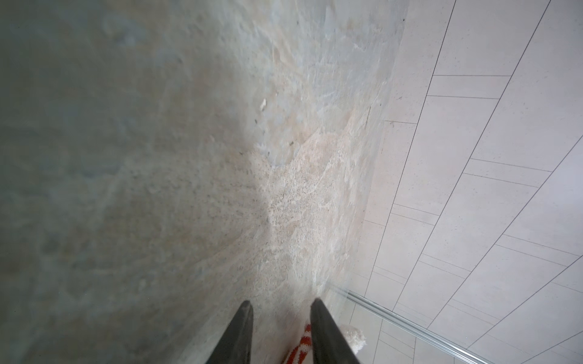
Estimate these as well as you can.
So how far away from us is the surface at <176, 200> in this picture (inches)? 2.7 in.
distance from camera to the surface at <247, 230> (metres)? 0.108 m.
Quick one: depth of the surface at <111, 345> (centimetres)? 6.1 cm.
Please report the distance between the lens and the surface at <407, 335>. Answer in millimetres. 865 mm.
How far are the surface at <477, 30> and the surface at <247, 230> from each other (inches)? 21.1 in.
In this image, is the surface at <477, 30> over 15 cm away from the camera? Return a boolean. True
